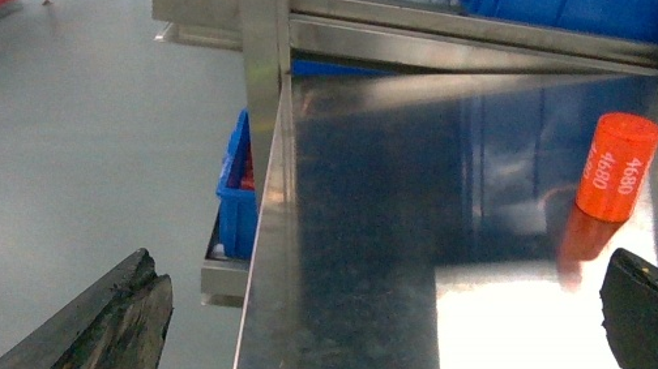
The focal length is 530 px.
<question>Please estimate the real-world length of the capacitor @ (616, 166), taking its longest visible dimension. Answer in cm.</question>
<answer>It's 9.5 cm long.</answer>
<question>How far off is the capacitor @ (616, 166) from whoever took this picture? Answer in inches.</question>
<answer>Roughly 16.8 in from the viewpoint.</answer>
